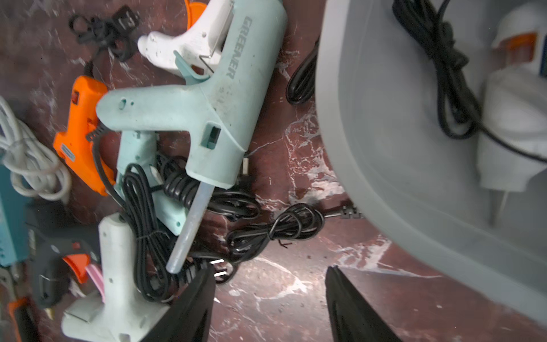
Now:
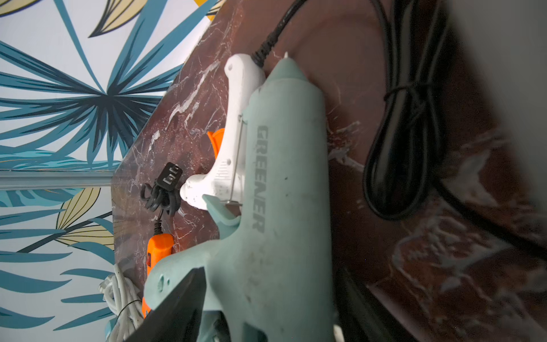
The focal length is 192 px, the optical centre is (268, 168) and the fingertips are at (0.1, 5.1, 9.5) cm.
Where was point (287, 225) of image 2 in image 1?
[246, 80]
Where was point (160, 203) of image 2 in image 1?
[109, 43]
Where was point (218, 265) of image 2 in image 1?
[190, 96]
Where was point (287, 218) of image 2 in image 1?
[248, 77]
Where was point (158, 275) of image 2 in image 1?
[118, 97]
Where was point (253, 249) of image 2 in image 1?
[224, 86]
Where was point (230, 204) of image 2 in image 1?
[196, 67]
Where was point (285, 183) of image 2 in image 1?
[252, 58]
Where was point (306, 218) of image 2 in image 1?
[257, 82]
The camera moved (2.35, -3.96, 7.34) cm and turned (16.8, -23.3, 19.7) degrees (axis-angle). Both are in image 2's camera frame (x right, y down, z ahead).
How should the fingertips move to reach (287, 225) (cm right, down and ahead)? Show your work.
Match in image 1: (246, 80)
Lens distortion: small, but non-square pixels can throw off triangulation
Depth by eye ≈ 7.5 cm
Right of the camera = (x - centre x) · depth / focal length = (287 - 268) · 7.5 / 192 = 0.7 cm
Down from the camera = (y - centre y) · depth / focal length = (225 - 168) · 7.5 / 192 = 2.2 cm
Offset = (right, down, depth) - fingertips = (0.7, 2.2, 7.5) - (0.1, 5.1, 9.5) = (0.6, -2.9, -2.0) cm
Is that point where the fingertips would close? no
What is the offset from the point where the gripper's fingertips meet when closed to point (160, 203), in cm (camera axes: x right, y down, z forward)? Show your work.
Match in image 1: (109, 43)
Lens distortion: small
With the camera's turn undone = (109, 43) rotated by (-16.8, 23.3, -19.7) degrees = (204, 159)
Shift in x = 204 - 160 = 44 px
Pixels from centre = 204 - 268 = -64 px
Depth = (focal length · move right - pixels from centre · move ahead) / shift = (192 · 2.35 - (-64) · 7.34) / 44 = (451.2 - (-469.76)) / 44 = 920.96 / 44 = 20.9 cm
Right of the camera ≈ -11.8 cm
Down from the camera ≈ 3.6 cm
Offset = (right, down, depth) - fingertips = (-11.8, 3.6, 20.9) - (0.1, 5.1, 9.5) = (-11.9, -1.5, 11.4) cm
Is that point where the fingertips would close? no
